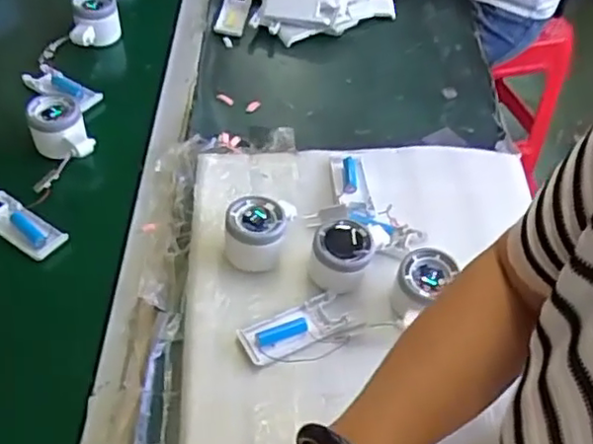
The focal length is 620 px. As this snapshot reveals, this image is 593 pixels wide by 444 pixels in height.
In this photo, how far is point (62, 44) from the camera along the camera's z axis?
2.745 feet

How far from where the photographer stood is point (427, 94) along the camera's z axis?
33.67 inches

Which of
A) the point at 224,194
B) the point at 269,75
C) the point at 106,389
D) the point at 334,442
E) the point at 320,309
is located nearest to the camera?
the point at 334,442

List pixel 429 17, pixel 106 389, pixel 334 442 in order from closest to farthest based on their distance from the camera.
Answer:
pixel 334 442
pixel 106 389
pixel 429 17

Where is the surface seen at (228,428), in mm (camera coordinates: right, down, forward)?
(-57, 173, 505)

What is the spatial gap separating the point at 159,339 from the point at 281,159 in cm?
27.2

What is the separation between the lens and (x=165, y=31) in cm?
102.9

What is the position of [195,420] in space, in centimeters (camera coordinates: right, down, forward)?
(-8.4, 16.5, 50.1)

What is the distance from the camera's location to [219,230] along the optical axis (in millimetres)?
653

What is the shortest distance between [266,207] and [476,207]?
0.30 m

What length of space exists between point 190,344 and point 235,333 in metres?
0.04

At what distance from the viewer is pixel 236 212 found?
0.60m

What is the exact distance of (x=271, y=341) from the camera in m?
0.56

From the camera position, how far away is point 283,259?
62.7 centimetres

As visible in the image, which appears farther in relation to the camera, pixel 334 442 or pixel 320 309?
pixel 320 309

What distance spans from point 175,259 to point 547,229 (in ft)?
1.25

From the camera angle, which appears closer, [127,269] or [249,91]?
[127,269]

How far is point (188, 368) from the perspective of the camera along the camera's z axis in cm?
53.1

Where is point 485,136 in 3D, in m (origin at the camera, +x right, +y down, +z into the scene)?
(0.235, -0.105, 0.792)

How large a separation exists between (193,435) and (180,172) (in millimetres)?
308

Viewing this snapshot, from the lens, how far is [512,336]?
0.38 metres

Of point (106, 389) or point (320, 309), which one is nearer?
point (106, 389)

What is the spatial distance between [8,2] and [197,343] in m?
0.78
